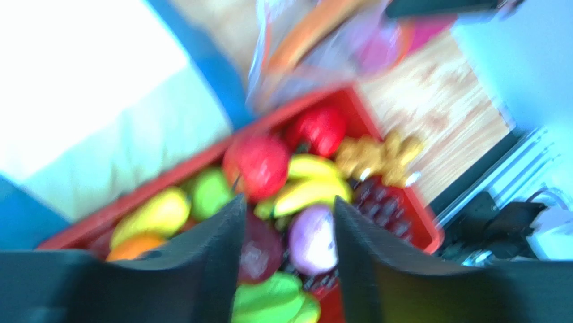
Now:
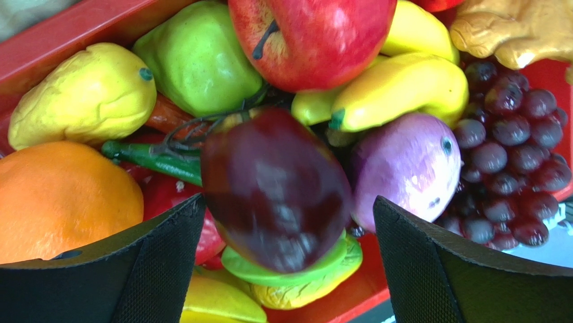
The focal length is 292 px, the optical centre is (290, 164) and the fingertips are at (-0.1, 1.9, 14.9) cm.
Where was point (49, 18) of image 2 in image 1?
[150, 182]
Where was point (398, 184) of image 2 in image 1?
[306, 237]
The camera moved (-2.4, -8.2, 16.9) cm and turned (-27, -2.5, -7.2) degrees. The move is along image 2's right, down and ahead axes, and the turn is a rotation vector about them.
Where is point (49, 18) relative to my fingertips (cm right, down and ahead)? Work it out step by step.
In image 1: (150, 182)
Lens distortion: small
Without the rotation = (150, 182) rotated by (27, 2.5, 7.2) degrees = (160, 19)
Parallax in x = 160 − 49 = 111 px
Pixels from centre = 160 − 290 = -130 px
Depth = (focal length × move right − pixels from centre × move ahead) / parallax = (292 × (-2.4) − (-130) × 16.9) / 111 = (-700.8 − (-2197)) / 111 = 1496.2 / 111 = 13.5 cm
Right of the camera ≈ -11.3 cm
Down from the camera ≈ -6.8 cm
Offset = (right, down, depth) − fingertips = (-11.3, -6.8, 13.5) − (-0.1, 1.9, 14.9) = (-11.2, -8.7, -1.4) cm
Between the fingers? no
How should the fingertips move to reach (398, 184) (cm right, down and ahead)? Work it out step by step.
In image 1: (306, 237)
Lens distortion: small
Without the rotation = (306, 237) rotated by (27, 2.5, 7.2) degrees = (318, 99)
Parallax in y = 99 − 184 = -85 px
Pixels from centre = 99 − 164 = -65 px
Depth = (focal length × move down − pixels from centre × move ahead) / parallax = (292 × (-8.2) − (-65) × 16.9) / (-85) = (-2394.4 − (-1098.5)) / (-85) = -1295.9 / (-85) = 15.2 cm
Right of the camera = (x − centre x) × depth / focal length = (398 − 290) × 15.2 / 292 = 5.6 cm
Down from the camera = (y − centre y) × depth / focal length = (184 − 164) × 15.2 / 292 = 1.0 cm
Offset = (right, down, depth) − fingertips = (5.6, 1.0, 15.2) − (-0.1, 1.9, 14.9) = (5.7, -0.9, 0.3) cm
Between the fingers? no
